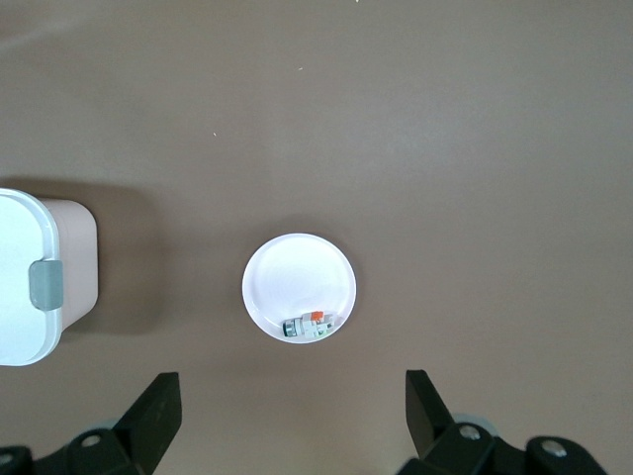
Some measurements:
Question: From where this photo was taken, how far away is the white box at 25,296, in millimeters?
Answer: 489 millimeters.

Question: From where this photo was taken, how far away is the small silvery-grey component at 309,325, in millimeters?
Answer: 614 millimeters.

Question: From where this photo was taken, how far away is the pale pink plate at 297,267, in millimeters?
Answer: 629 millimeters.

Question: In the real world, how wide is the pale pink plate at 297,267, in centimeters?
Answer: 18.5 centimeters.

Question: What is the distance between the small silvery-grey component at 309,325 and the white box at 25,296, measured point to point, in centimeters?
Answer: 39.0 centimeters.

